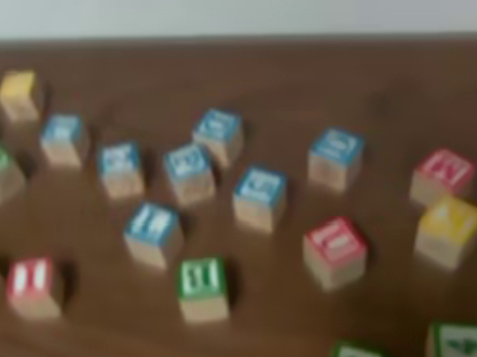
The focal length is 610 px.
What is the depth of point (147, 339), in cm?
41.3
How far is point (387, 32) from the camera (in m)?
0.564
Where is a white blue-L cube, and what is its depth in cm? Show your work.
Pixel: (220, 126)
Opposite edges: (203, 115), (239, 151)
Span in the image = √((239 − 203)² + (151 − 115)²) = 51 px
True span ≈ 4.1 cm
Depth = focal length × true span / span in the image = 610 × 4.1 / 51 = 49.0 cm
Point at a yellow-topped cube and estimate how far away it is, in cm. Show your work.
Pixel: (449, 226)
Opposite edges: (433, 259), (462, 202)
Span in the image = √((462 − 433)² + (259 − 202)²) = 64 px
True span ≈ 4.2 cm
Depth = focal length × true span / span in the image = 610 × 4.2 / 64 = 40.0 cm
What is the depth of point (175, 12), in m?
0.594
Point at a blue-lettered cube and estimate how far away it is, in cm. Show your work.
Pixel: (337, 153)
Opposite edges: (326, 185), (344, 131)
Span in the image = √((344 − 326)² + (185 − 131)²) = 57 px
True span ≈ 4.2 cm
Depth = focal length × true span / span in the image = 610 × 4.2 / 57 = 44.9 cm
